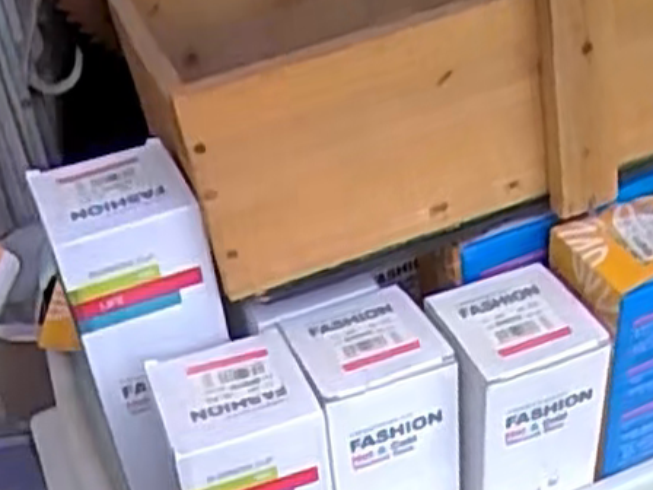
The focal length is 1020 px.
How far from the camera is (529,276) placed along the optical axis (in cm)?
59.1

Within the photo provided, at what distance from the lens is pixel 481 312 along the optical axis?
57.0 cm

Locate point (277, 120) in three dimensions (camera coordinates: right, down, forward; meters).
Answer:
(-0.024, -0.062, 0.515)

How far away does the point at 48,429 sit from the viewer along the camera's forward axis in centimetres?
73.7

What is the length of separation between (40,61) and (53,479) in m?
0.353

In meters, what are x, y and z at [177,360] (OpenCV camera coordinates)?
(-0.082, 0.064, 0.569)

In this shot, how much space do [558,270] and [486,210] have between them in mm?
57

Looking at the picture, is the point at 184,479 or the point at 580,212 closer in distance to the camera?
the point at 184,479

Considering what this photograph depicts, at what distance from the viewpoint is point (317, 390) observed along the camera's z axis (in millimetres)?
538

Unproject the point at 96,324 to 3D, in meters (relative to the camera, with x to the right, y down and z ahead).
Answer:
(-0.125, 0.043, 0.565)

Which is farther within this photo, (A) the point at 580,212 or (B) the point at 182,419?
(A) the point at 580,212

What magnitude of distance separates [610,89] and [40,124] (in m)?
0.461

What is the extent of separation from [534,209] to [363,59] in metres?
0.154

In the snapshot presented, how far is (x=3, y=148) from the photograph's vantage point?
2.826 feet

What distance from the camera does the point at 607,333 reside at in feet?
1.761

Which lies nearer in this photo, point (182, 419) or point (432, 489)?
point (182, 419)

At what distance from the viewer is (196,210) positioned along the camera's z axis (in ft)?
1.810

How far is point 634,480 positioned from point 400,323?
17.9cm

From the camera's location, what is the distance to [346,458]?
0.553 metres

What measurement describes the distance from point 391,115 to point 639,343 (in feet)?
0.618

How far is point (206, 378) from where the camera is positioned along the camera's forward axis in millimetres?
551
